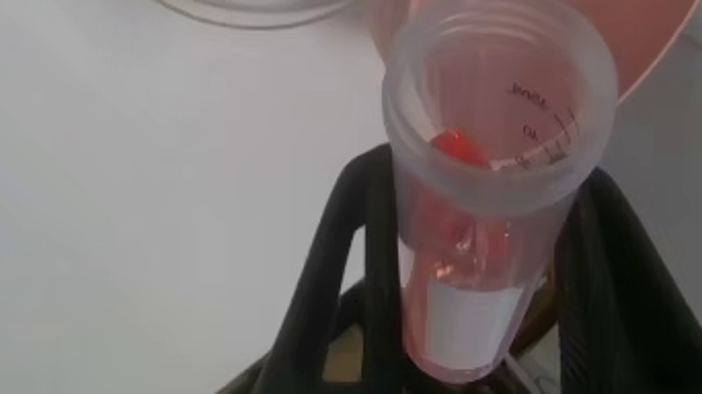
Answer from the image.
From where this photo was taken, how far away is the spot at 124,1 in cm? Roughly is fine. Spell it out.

twenty-two centimetres

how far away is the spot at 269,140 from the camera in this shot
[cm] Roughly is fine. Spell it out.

twenty-nine centimetres

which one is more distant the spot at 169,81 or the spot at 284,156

the spot at 284,156

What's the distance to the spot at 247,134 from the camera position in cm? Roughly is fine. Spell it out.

twenty-eight centimetres

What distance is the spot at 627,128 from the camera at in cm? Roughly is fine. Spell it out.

fifty-four centimetres

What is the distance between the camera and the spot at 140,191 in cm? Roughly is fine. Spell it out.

twenty-seven centimetres

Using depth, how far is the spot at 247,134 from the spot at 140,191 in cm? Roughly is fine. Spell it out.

five centimetres

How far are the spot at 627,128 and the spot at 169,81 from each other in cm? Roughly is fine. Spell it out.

forty-two centimetres

